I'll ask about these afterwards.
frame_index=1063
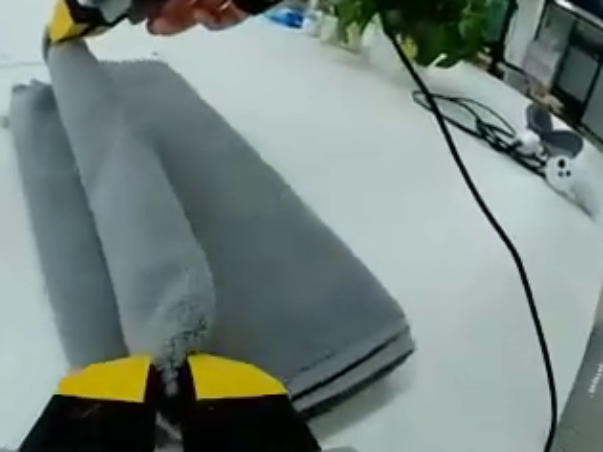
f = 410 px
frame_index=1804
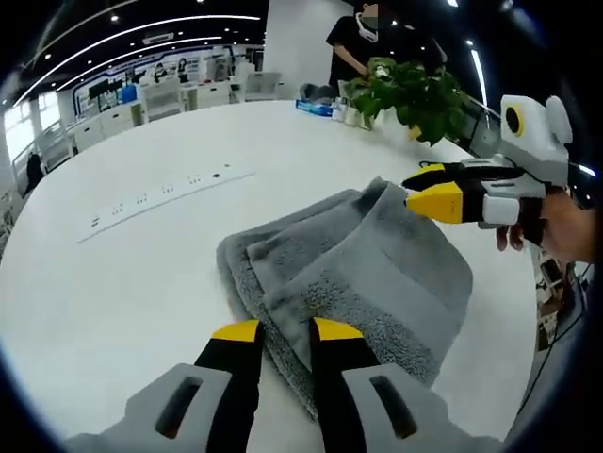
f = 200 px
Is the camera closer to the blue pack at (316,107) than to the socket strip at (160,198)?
No.
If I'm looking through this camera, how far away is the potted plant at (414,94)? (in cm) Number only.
35.4
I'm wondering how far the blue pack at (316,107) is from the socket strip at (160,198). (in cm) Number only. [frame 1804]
63.0
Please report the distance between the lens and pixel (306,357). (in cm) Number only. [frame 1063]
17.6
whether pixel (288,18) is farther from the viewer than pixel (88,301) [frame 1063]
Yes.
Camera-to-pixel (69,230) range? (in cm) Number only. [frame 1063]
19.5
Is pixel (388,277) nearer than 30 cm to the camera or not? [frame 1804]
Yes.
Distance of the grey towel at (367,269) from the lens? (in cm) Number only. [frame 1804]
14.4
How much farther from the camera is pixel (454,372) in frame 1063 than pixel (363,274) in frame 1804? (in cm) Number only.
9.0
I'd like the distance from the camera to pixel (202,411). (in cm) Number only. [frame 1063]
8.0
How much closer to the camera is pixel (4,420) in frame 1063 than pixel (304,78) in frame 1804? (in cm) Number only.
202.2
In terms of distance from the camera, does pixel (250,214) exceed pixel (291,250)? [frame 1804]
Yes.
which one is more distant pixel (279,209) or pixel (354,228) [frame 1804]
pixel (279,209)
